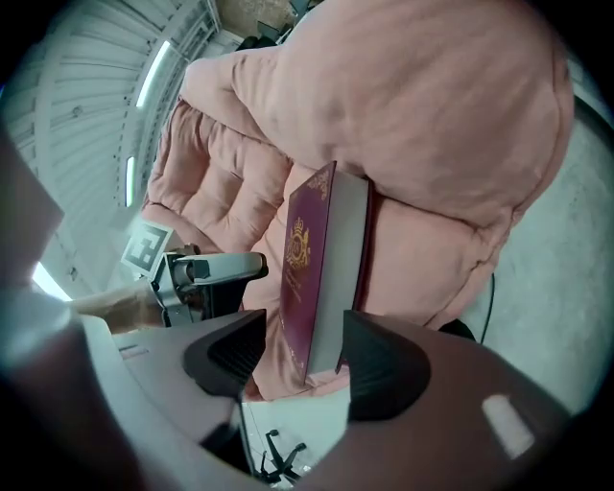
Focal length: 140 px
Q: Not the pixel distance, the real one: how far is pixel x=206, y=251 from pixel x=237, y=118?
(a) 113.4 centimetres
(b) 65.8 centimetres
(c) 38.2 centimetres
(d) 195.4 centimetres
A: c
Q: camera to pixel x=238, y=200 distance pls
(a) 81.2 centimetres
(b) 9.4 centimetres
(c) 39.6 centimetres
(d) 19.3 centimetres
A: c
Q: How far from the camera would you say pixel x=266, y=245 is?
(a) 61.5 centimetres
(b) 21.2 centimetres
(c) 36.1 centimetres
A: c
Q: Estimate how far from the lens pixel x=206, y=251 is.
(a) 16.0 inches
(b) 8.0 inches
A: a
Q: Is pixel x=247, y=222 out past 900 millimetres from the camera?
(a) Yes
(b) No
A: b
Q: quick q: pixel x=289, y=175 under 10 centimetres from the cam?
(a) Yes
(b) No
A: b
